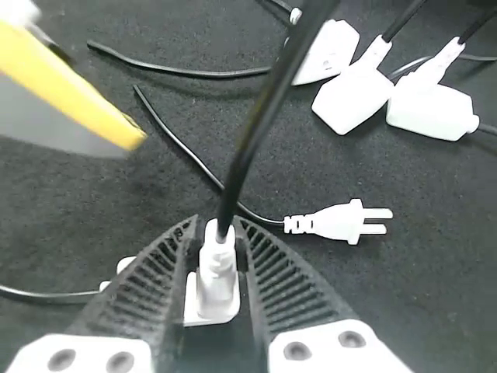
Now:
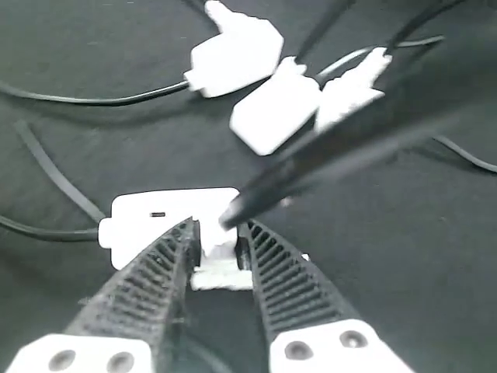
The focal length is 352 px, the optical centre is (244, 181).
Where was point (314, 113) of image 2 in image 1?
[385, 104]
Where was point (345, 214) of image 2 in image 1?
[416, 192]
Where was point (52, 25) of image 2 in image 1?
[164, 19]
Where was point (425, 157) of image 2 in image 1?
[489, 154]
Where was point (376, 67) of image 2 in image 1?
[450, 56]
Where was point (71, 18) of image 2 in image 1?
[179, 15]
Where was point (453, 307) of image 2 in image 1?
out of view
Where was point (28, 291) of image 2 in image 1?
[135, 216]
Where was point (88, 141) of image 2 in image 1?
[190, 108]
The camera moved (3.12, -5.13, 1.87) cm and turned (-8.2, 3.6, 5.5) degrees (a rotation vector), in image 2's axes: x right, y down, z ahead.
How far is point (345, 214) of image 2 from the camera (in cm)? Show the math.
Same point in image 1: (416, 192)
Lens distortion: small
Corrected for the turn = (416, 192) rotated by (8.2, -3.6, -5.5) degrees = (389, 127)
Parallax in y = 127 − 214 = -87 px
Pixels from centre = 127 − 181 = -54 px
Depth = (focal length × move down − pixels from centre × move ahead) / parallax = (352 × (-5.13) − (-54) × 1.87) / (-87) = (-1805.76 − (-100.98)) / (-87) = -1704.78 / (-87) = 19.6 cm
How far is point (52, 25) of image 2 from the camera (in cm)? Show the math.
Same point in image 1: (164, 19)
Lens distortion: small
Corrected for the turn = (164, 19) rotated by (8.2, -3.6, -5.5) degrees = (113, -40)
Parallax in y = -40 − 25 = -65 px
Pixels from centre = -40 − 181 = -221 px
Depth = (focal length × move down − pixels from centre × move ahead) / parallax = (352 × (-5.13) − (-221) × 1.87) / (-65) = (-1805.76 − (-413.27)) / (-65) = -1392.49 / (-65) = 21.4 cm
